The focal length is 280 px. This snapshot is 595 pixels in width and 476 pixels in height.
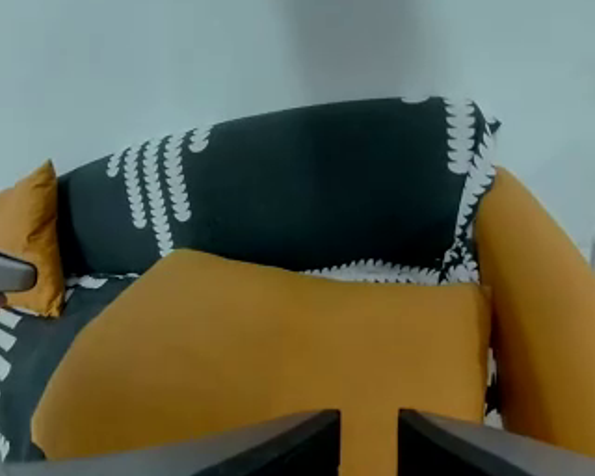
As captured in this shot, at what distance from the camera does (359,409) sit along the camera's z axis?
7.24 inches

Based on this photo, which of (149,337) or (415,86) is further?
(415,86)

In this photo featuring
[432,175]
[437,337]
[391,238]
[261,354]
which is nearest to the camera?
[437,337]

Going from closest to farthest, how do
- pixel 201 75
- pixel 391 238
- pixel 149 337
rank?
1. pixel 149 337
2. pixel 391 238
3. pixel 201 75

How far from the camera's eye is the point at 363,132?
0.420 meters

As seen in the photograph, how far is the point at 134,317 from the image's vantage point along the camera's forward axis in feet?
1.147

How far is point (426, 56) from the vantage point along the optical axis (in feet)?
1.237

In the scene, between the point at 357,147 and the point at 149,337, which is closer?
the point at 149,337

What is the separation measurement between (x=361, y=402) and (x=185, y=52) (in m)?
0.616

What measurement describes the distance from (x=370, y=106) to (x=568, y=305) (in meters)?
0.385

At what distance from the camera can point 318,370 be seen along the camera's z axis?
223mm

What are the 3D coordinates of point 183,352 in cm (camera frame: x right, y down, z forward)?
(-12.3, 11.4, 28.1)

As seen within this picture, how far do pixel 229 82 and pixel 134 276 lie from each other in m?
0.500

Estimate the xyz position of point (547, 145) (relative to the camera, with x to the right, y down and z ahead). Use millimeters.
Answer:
(426, -183, 366)

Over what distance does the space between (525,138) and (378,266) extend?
1.151ft

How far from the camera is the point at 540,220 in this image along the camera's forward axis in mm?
252

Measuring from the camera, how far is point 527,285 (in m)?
0.201

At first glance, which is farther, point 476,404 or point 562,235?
point 562,235

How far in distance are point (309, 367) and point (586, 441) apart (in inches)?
8.47

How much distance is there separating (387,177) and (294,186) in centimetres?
15.3

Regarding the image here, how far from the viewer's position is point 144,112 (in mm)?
582

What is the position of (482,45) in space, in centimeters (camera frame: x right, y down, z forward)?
(26.1, -31.2, 33.5)

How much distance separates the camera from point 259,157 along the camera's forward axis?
486mm
